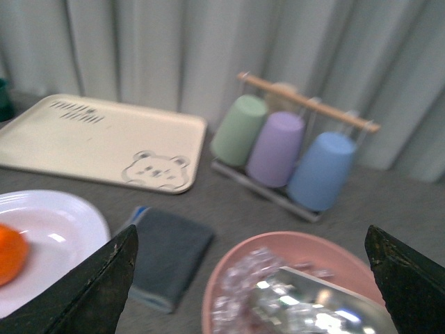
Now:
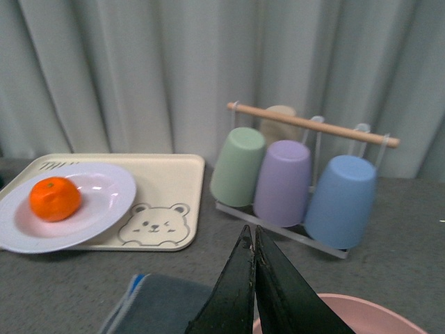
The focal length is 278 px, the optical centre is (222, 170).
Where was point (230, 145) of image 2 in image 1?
[235, 109]
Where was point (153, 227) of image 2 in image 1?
[155, 173]
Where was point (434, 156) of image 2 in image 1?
[408, 153]
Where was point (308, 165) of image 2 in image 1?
[300, 135]
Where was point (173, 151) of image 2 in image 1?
[180, 110]
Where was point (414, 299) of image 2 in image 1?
[364, 258]
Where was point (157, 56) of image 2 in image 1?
[180, 17]
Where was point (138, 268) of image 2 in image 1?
[140, 203]
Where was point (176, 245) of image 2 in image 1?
[174, 189]
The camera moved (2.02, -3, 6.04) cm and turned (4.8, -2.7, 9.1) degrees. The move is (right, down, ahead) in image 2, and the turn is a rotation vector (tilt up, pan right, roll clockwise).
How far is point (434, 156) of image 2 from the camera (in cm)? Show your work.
Match in image 1: (408, 153)
Lens distortion: small
With the camera's turn undone = (408, 153) rotated by (-4.8, 2.7, -9.1) degrees = (423, 145)
Parallax in x = 423 - 434 = -11 px
Pixels from centre = 423 - 222 = 201 px
Depth = (focal length × move right - pixels from centre × move ahead) / parallax = (278 × 2.02 - 201 × 6.04) / (-11) = (561.56 - 1214.04) / (-11) = -652.48 / (-11) = 59.3 cm
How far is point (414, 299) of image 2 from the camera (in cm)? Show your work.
Match in image 1: (364, 258)
Lens distortion: small
With the camera's turn undone = (364, 258) rotated by (-4.8, 2.7, -9.1) degrees = (400, 261)
Parallax in y = 261 - 299 = -38 px
Pixels from centre = 261 - 170 = 91 px
Depth = (focal length × move down - pixels from centre × move ahead) / parallax = (278 × (-3) - 91 × 6.04) / (-38) = (-834 - 549.64) / (-38) = -1383.64 / (-38) = 36.4 cm
